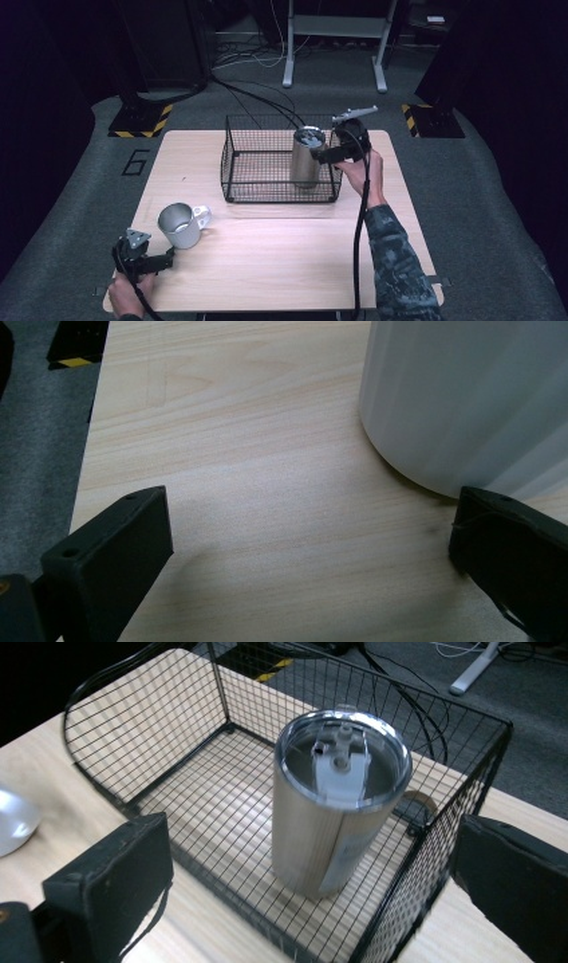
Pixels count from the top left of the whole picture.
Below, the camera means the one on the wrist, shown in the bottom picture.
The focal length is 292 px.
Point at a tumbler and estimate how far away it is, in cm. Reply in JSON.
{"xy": [335, 823], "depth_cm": 17.9}
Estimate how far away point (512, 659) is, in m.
1.571
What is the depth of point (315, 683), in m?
1.480
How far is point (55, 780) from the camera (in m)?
0.405
